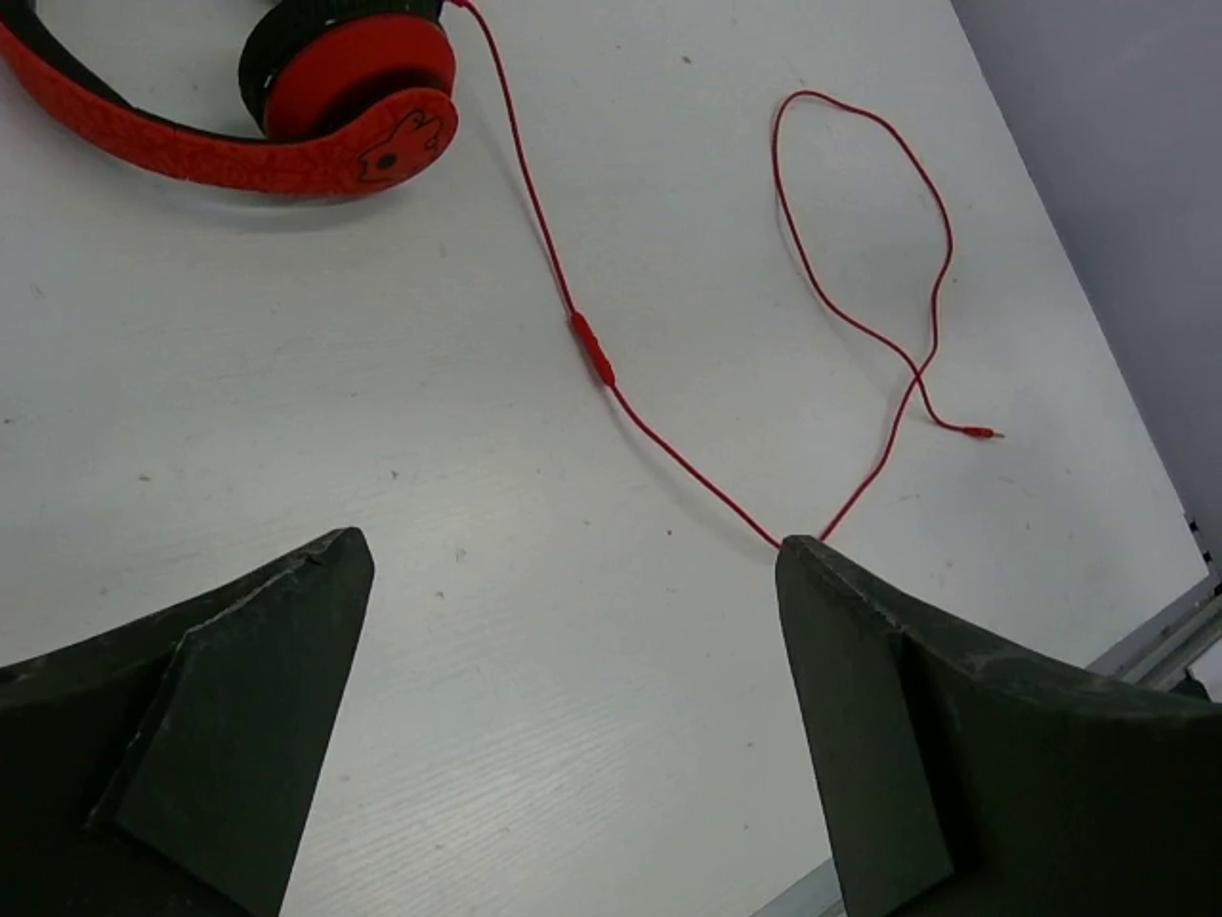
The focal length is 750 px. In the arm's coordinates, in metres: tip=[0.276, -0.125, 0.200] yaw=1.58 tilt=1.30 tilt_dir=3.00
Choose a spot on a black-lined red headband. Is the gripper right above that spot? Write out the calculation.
Black-lined red headband: pixel (346, 81)
Where the gripper would land: (362, 655)
Offset right in the image ≈ -0.049 m
Offset up in the image ≈ 0.206 m
Image right, in the arm's axes = (cos(yaw), sin(yaw)) = (cos(1.58), sin(1.58)) = (-0.009, 1.000)
Image up, in the arm's axes = (-sin(yaw), cos(yaw)) = (-1.000, -0.009)
Move = offset right × image right + offset up × image up = -0.049 × (-0.009, 1.000) + 0.206 × (-1.000, -0.009) = (-0.206, -0.051) m
Target = tip + move = (0.276, -0.125) + (-0.206, -0.051) = (0.070, -0.176) m
Length of the move = √((-0.206)² + (-0.051)²) = 0.212 m
Lined up (within 0.02 m)? 0.212 ≥ 0.02, so no
